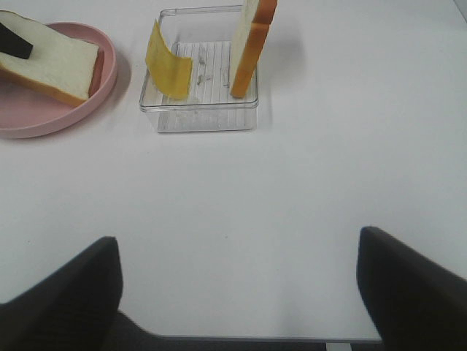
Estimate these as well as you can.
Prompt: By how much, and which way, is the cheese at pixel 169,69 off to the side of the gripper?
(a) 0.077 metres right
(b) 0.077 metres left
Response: b

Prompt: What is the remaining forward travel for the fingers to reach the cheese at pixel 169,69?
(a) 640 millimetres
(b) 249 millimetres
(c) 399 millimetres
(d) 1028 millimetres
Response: c

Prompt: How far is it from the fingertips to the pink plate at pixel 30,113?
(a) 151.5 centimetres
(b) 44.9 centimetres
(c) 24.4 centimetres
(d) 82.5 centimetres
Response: b

